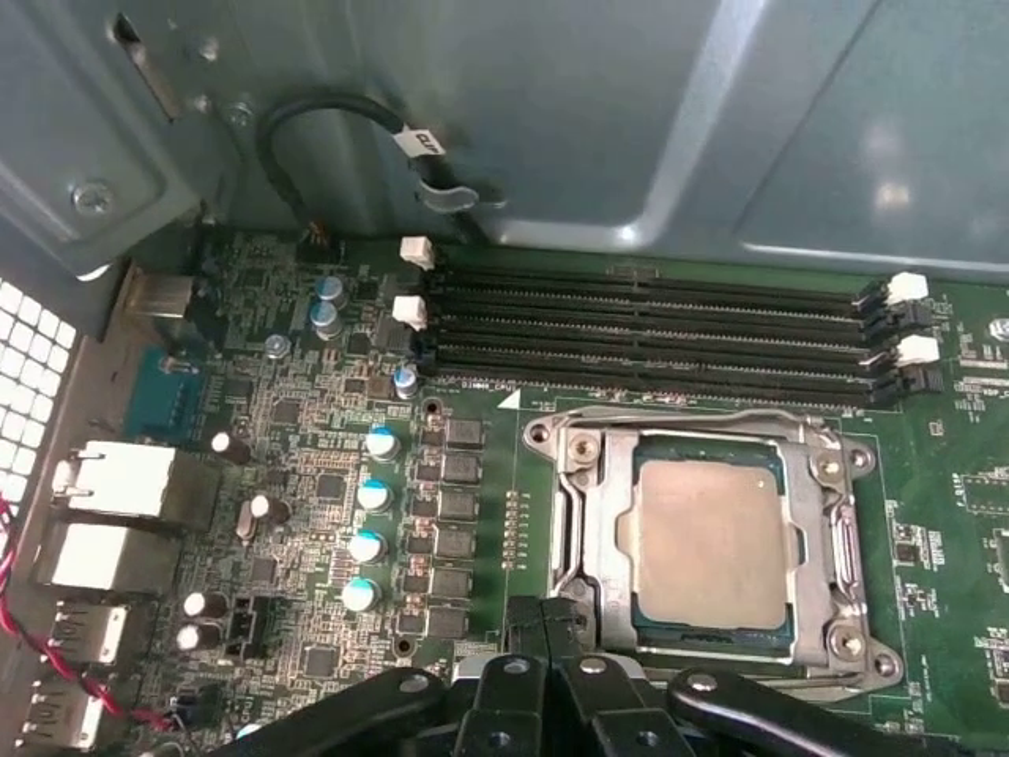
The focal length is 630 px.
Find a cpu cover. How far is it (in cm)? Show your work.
Position in the image: (820, 552)
Opposite edges: (551, 547), (859, 553)
Size in pixels = sqrt((859 - 551)^2 + (553 - 547)^2) = 308 px
True size ≈ 8.3 cm
Depth = focal length * true size / size in pixels = 630 * 8.3 / 308 = 17.0 cm
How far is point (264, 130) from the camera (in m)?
0.156
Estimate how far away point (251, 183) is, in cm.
18.1
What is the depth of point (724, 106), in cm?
14.7
